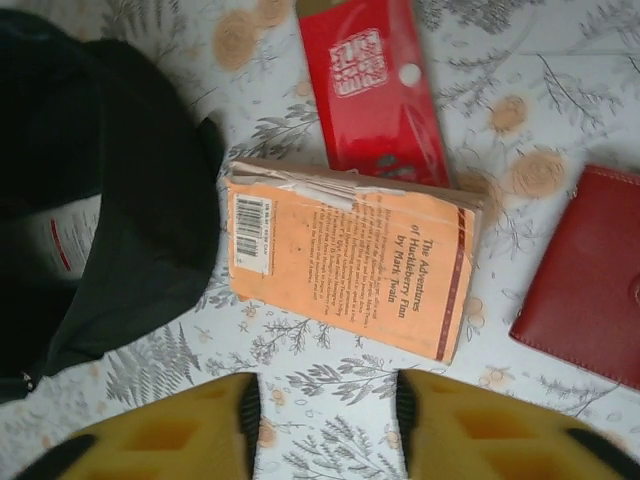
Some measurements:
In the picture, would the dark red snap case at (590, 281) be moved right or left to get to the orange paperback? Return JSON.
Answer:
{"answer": "left"}
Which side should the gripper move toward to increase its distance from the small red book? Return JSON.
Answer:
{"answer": "left"}
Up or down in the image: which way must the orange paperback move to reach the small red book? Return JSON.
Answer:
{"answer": "up"}
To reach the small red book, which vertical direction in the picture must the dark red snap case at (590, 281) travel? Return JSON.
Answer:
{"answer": "up"}
